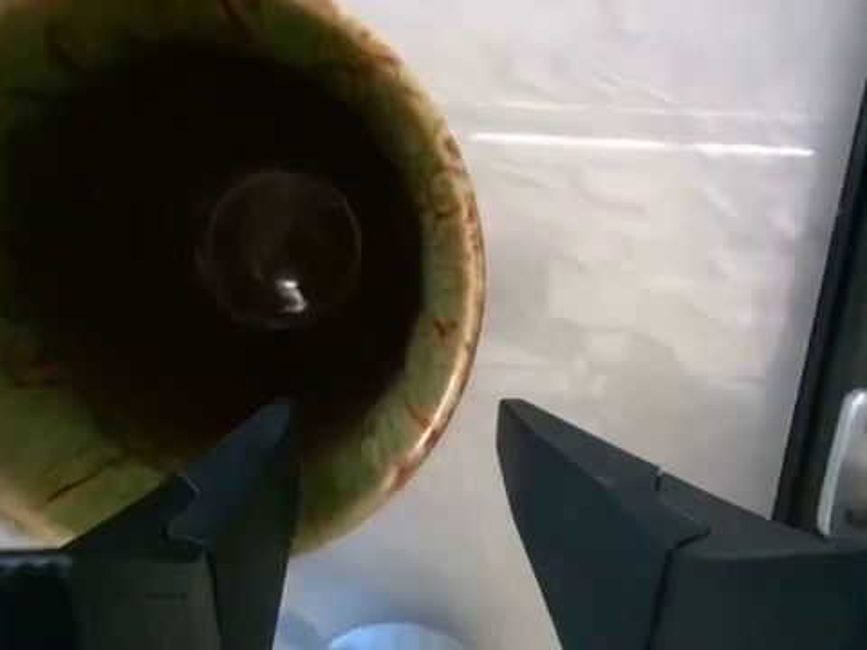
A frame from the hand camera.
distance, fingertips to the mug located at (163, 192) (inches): 4
